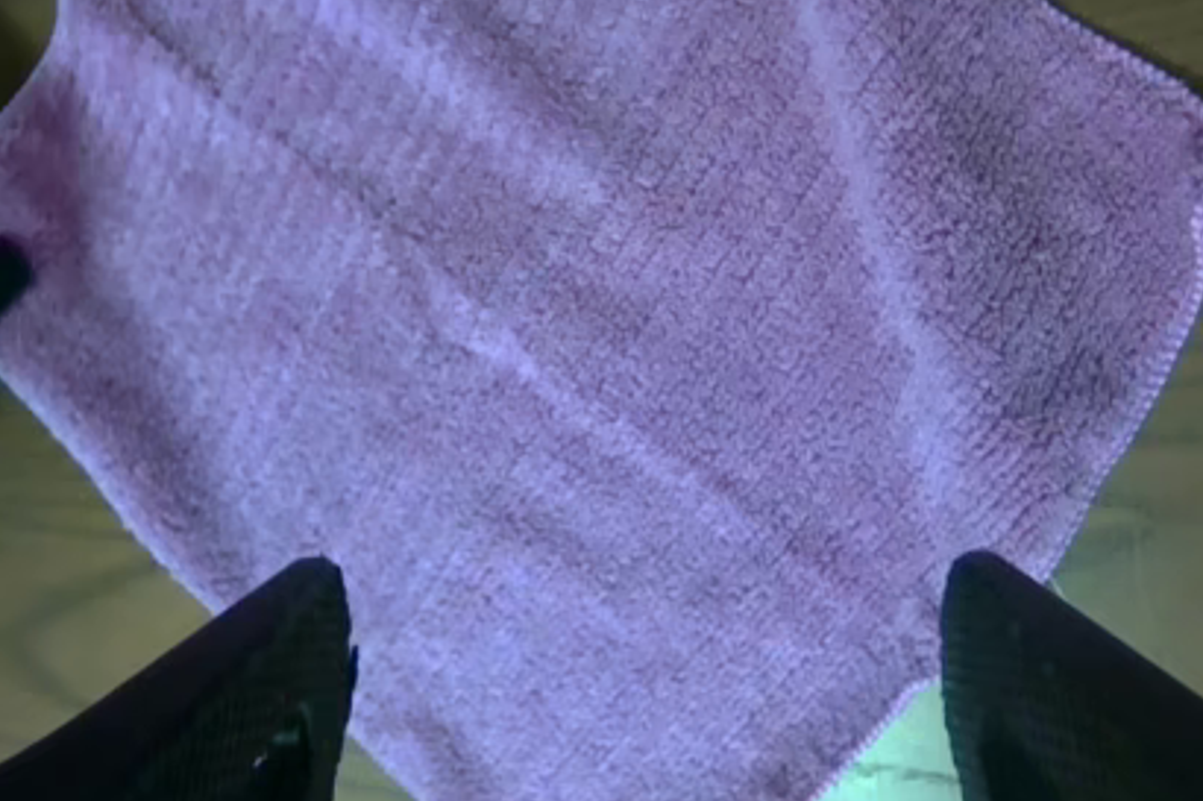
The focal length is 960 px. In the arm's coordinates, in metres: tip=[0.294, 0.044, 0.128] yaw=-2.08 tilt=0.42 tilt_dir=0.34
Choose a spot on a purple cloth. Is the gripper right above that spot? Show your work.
Purple cloth: pixel (605, 221)
Where the gripper would land: (824, 337)
Offset right in the image ≈ -0.054 m
Offset up in the image ≈ 0.026 m
Image right, in the arm's axes = (cos(yaw), sin(yaw)) = (cos(-2.08), sin(-2.08)) = (-0.487, -0.873)
Image up, in the arm's axes = (-sin(yaw), cos(yaw)) = (0.873, -0.487)
Move = offset right × image right + offset up × image up = -0.054 × (-0.487, -0.873) + 0.026 × (0.873, -0.487) = (0.049, 0.034) m
Target = tip + move = (0.294, 0.044) + (0.049, 0.034) = (0.343, 0.078) m
Distance to move = √(0.049² + 0.034²) = 0.060 m
Lined up (within 0.02 m)? 0.060 ≥ 0.02, so no
